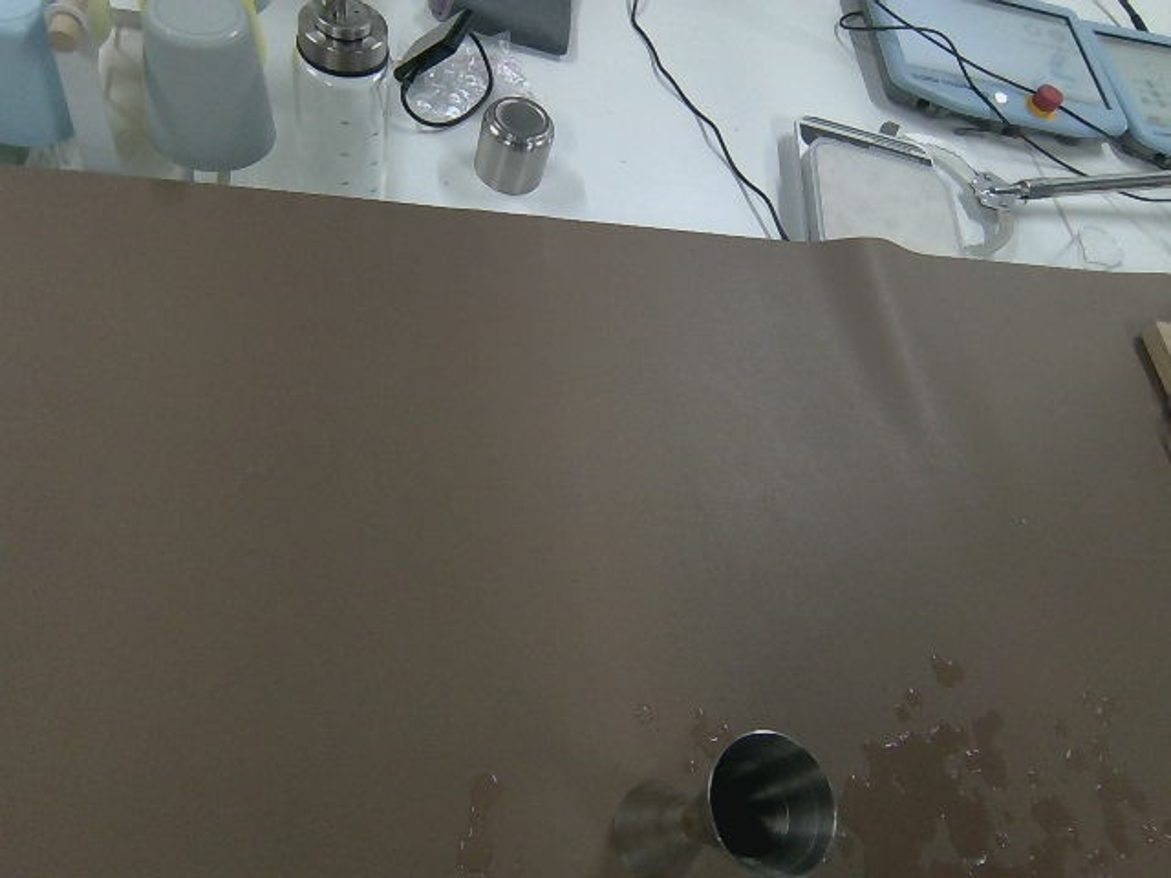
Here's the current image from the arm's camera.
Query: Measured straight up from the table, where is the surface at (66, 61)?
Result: 4.6 centimeters
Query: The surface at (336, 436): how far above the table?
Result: 0.0 centimeters
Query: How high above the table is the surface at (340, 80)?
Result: 4.5 centimeters
